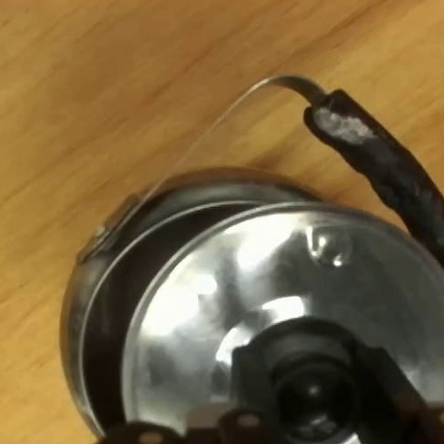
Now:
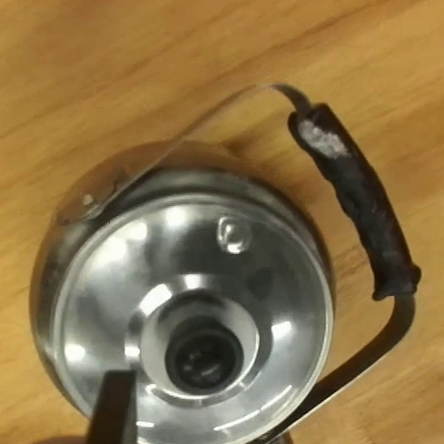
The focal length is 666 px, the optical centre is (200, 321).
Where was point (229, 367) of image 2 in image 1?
moved
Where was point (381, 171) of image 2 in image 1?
[434, 166]
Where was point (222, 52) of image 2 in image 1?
[243, 64]
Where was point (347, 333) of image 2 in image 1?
hidden
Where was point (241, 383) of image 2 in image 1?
moved
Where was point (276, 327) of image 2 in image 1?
moved
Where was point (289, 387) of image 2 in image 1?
hidden
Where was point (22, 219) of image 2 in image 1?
[58, 264]
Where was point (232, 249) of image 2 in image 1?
moved
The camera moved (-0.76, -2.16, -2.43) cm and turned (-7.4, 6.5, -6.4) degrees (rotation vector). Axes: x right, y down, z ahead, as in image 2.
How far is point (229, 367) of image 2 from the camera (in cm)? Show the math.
In image 1: it moved, so can't triangulate
Depth ≈ 20.9 cm
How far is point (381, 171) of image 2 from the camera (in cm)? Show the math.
In image 1: (434, 166)
Lens distortion: small
With the camera's turn undone = (434, 166) rotated by (7.4, -6.5, 6.4) degrees = (379, 103)
Shift in y = 103 − 171 = -68 px
Pixels from centre = 103 − 321 = -218 px
Depth = (focal length × move down − pixels from centre × move ahead) / shift = (666 × (-2.16) − (-218) × (-2.43)) / (-68) = (-1438.56 − 529.74) / (-68) = -1968.3 / (-68) = 28.9 cm
